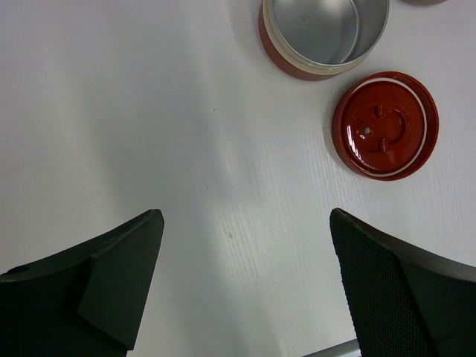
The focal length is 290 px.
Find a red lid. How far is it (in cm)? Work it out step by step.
Location: (385, 122)
Opposite edges: (385, 72), (385, 180)
Size in pixels = 180 - 72 = 108 px
Actual size: about 11.7 cm
Depth = focal length * actual size / size in pixels = 290 * 11.7 / 108 = 31.4 cm
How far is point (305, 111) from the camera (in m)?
0.31
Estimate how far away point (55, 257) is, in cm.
8.6
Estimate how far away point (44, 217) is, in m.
0.29
